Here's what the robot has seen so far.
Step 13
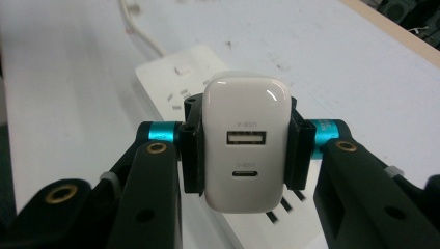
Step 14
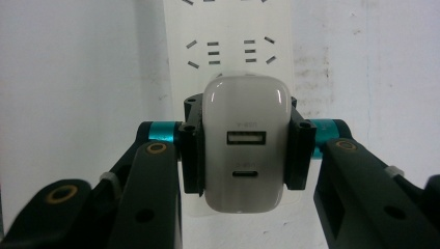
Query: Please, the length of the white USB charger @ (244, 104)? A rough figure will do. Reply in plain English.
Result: It's about 2 inches long.
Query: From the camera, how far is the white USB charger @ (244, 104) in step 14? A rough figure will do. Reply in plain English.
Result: Close to 3 inches.
